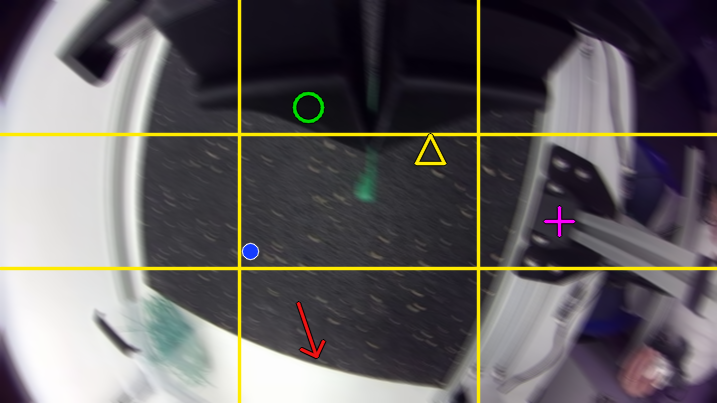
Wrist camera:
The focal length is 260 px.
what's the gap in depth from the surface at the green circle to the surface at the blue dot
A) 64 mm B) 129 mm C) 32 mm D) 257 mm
D)
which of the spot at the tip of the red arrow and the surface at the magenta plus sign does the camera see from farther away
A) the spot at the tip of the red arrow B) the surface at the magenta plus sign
A)
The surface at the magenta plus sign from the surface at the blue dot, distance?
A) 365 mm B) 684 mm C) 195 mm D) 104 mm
A)
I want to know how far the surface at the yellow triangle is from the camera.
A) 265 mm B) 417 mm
A)
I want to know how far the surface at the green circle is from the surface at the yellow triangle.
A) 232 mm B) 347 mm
A)
